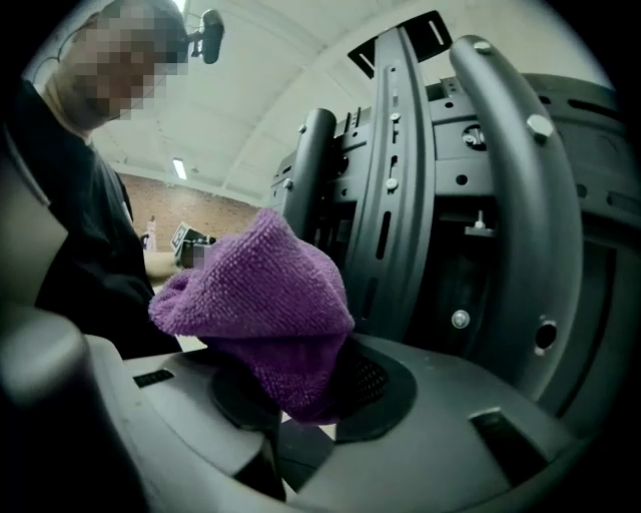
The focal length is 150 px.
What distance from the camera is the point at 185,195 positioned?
118.36 inches

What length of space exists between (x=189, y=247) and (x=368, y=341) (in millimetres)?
394

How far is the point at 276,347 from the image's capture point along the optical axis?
0.217ft

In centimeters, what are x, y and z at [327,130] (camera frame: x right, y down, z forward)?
(1.3, -16.2, 16.3)

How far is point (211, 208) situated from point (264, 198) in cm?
160.7

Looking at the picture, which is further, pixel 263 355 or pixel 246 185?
pixel 246 185

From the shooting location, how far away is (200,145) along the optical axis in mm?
1950

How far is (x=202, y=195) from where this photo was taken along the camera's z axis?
10.860 feet

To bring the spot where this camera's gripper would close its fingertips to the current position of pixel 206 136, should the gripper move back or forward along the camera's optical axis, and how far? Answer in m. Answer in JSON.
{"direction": "forward", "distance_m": 1.640}

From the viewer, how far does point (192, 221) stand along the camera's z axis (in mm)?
3243

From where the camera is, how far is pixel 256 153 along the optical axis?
234.9 centimetres

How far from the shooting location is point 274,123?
161.7 centimetres

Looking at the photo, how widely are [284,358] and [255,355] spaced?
0.014 meters

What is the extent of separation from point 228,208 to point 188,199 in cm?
111.4

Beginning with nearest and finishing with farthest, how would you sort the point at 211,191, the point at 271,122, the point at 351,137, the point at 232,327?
1. the point at 232,327
2. the point at 351,137
3. the point at 271,122
4. the point at 211,191

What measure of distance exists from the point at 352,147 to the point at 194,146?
135.30 inches

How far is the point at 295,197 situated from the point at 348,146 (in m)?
0.087

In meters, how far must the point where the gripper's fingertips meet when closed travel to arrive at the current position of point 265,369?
0.048

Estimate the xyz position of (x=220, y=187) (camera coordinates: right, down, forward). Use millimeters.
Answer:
(-2675, -1890, 3594)

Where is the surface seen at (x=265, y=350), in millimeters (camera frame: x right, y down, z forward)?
(-25, 46, 64)

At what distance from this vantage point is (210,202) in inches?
137.42

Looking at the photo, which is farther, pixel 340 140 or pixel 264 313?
pixel 340 140

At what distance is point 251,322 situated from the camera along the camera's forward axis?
0.060 meters

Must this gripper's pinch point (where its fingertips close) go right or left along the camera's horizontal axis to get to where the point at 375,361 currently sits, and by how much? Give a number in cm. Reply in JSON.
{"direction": "right", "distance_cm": 3.5}

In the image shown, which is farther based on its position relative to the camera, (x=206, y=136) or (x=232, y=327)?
(x=206, y=136)

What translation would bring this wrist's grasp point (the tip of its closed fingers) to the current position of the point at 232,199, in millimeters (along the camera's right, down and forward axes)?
(-2412, -1660, 3777)

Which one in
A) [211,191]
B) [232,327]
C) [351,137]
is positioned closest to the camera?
[232,327]
